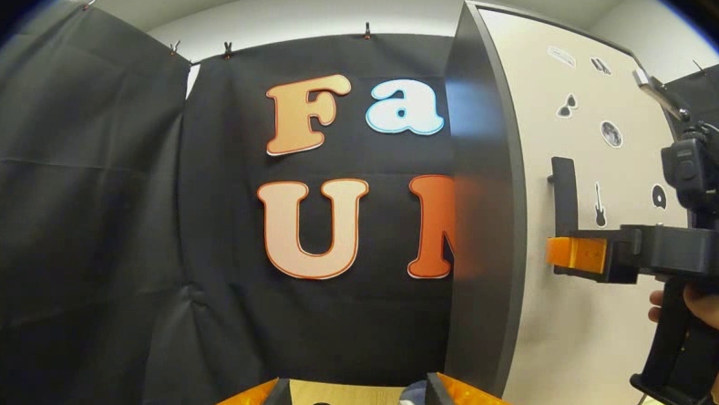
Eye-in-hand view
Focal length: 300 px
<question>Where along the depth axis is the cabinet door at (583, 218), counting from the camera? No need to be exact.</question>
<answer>Its depth is about 28 cm.</answer>
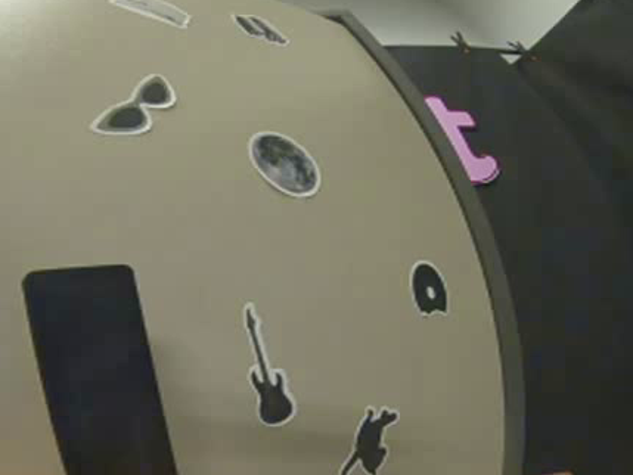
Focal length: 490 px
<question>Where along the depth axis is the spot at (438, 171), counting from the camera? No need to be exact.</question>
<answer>Its depth is about 21 cm.</answer>
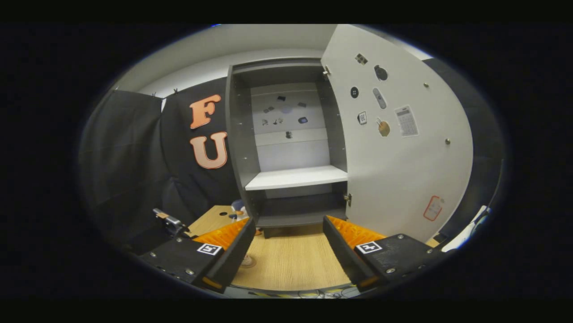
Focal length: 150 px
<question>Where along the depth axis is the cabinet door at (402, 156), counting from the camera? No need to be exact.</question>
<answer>Its depth is about 19 cm.</answer>
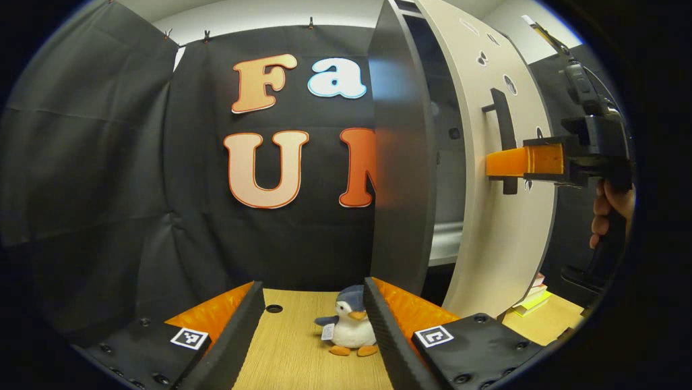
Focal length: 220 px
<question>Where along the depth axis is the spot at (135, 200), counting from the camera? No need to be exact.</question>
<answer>Its depth is about 48 cm.</answer>
